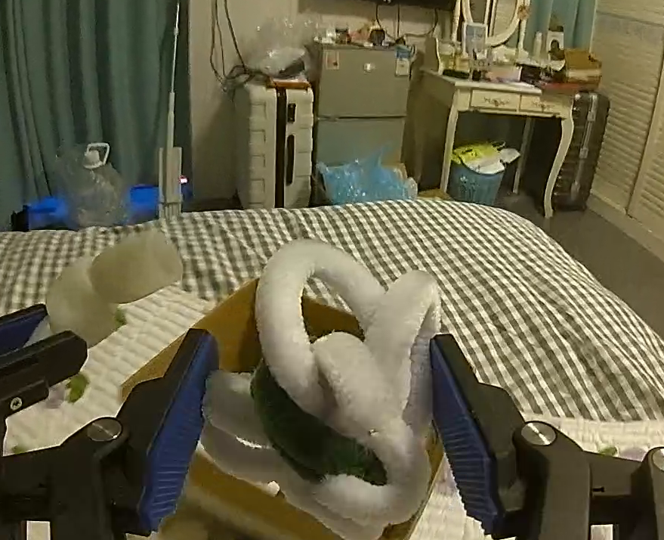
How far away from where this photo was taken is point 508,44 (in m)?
2.152

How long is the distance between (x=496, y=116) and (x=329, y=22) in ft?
3.315

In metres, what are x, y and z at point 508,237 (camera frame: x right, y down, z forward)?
(0.288, -0.049, 0.725)

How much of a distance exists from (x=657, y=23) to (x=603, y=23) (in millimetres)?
420

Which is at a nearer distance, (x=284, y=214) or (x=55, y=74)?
(x=284, y=214)

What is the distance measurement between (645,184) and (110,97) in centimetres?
277.5

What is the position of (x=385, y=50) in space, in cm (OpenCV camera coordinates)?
(22.8, -90.1, 176.8)

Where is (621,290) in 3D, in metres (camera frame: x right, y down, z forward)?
(1.282, 0.121, 1.785)

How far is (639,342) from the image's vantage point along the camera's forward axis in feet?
1.666

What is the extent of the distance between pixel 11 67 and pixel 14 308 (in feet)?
6.016

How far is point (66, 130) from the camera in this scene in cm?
192.7

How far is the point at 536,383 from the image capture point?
489mm

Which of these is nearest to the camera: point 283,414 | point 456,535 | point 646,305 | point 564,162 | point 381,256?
point 283,414

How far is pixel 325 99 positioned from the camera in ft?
5.862

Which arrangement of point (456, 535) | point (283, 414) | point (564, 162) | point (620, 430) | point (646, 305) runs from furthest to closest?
point (564, 162) → point (646, 305) → point (620, 430) → point (456, 535) → point (283, 414)

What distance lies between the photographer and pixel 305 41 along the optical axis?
179.5 centimetres

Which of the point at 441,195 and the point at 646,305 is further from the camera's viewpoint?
the point at 441,195

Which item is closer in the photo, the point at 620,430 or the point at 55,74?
the point at 620,430

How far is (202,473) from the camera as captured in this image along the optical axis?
28.3cm

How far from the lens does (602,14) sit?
2103 mm

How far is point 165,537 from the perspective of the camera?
302 millimetres

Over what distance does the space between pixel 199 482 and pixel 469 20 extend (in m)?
2.367

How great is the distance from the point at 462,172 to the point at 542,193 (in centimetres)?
60.3
